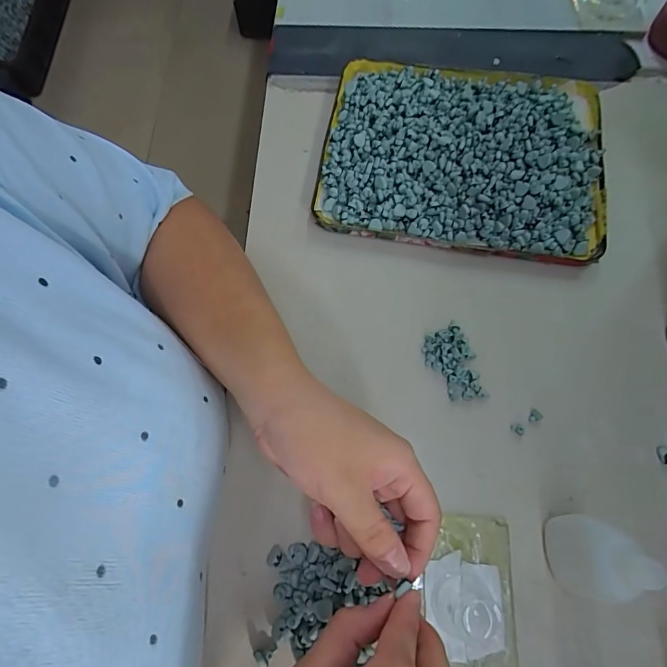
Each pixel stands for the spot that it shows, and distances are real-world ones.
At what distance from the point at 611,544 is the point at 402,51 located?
1.694 feet

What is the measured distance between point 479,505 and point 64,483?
24.8 centimetres

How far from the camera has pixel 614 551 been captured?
8.96 inches

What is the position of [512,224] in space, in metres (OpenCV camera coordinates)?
(0.150, -0.092, 0.352)

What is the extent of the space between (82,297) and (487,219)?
0.305 metres

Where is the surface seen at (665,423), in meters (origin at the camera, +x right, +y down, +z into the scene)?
(0.244, 0.066, 0.308)

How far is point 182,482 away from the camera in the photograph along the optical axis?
0.773 feet

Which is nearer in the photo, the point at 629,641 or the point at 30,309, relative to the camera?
the point at 30,309

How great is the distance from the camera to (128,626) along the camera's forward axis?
0.195 metres

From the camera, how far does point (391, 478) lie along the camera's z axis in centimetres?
22.5

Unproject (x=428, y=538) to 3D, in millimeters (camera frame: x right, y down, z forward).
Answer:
(51, 111, 226)

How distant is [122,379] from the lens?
0.718ft

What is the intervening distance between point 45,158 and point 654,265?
0.445 m

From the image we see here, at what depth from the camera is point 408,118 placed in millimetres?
390

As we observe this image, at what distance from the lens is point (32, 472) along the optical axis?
177 mm

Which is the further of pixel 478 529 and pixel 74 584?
pixel 478 529

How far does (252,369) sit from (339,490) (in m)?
0.080

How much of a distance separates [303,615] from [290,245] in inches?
10.93

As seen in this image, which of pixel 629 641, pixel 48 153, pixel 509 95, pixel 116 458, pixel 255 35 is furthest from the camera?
pixel 255 35

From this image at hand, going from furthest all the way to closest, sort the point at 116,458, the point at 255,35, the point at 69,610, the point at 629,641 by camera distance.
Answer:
1. the point at 255,35
2. the point at 629,641
3. the point at 116,458
4. the point at 69,610

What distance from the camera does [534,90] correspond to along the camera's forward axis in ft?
1.323

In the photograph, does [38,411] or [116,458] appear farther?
[116,458]

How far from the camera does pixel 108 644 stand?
18.6cm
